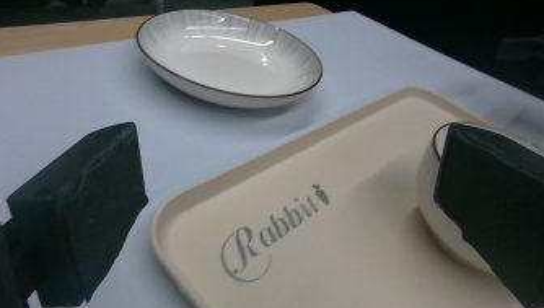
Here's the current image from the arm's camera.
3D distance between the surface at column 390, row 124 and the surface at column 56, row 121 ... 0.30 metres
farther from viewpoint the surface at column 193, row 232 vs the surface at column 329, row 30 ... the surface at column 329, row 30
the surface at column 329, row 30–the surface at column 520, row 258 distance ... 0.54 metres
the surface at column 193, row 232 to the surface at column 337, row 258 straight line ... 0.09 metres
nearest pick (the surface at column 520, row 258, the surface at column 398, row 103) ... the surface at column 520, row 258
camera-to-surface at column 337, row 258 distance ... 0.22 metres
